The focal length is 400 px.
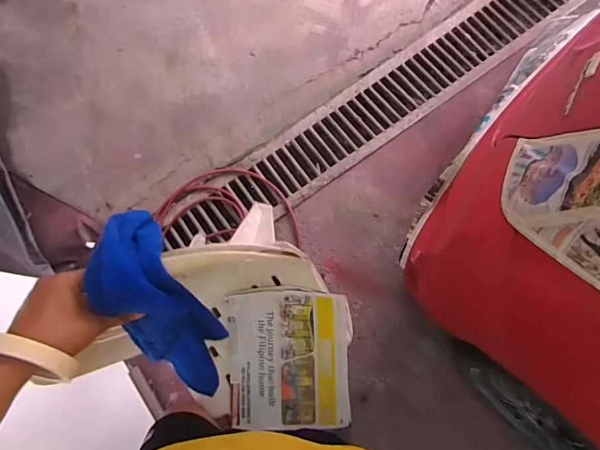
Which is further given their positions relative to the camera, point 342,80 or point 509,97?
point 342,80

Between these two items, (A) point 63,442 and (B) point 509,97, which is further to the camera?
(B) point 509,97

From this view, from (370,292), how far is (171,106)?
1142 mm

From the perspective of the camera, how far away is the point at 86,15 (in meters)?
1.887

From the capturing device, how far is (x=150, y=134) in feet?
5.599

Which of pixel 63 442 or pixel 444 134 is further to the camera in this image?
pixel 444 134

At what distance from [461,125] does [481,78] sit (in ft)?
0.802

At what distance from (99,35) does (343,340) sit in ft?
5.893

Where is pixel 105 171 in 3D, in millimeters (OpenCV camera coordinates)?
(-800, -219, 1679)

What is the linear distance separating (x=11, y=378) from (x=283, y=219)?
3.902ft

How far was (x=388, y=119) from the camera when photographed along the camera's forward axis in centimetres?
164.9

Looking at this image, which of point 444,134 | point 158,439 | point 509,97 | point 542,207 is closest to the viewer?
point 542,207

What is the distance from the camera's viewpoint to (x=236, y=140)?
1.680 meters

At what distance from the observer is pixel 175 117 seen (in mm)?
1714

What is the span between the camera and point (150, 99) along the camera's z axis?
174.1cm

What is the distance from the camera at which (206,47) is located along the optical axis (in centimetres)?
178.9

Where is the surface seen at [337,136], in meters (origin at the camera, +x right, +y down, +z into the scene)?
(0.160, -0.374, 1.659)

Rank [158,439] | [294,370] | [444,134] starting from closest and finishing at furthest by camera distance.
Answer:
[158,439] → [294,370] → [444,134]

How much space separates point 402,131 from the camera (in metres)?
1.619

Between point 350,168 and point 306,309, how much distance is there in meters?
0.856

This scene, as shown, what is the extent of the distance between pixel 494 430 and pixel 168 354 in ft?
4.171

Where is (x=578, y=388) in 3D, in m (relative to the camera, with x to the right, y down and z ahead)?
(0.545, 0.320, 0.747)

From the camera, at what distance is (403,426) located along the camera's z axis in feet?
4.549
